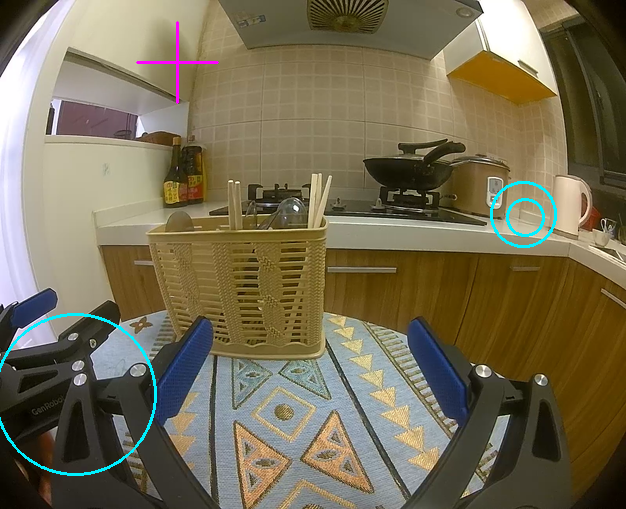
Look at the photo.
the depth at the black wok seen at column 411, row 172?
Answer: 63.2 cm
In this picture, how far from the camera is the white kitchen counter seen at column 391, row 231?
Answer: 45.1 cm
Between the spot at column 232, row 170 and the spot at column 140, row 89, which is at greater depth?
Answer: the spot at column 232, row 170
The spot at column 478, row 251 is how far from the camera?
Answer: 45.9 cm
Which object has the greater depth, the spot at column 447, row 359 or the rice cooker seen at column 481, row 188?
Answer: the rice cooker seen at column 481, row 188
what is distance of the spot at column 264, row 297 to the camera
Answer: 22.4 cm
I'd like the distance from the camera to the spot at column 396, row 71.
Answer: 82.9 cm
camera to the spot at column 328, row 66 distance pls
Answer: 83.6 cm
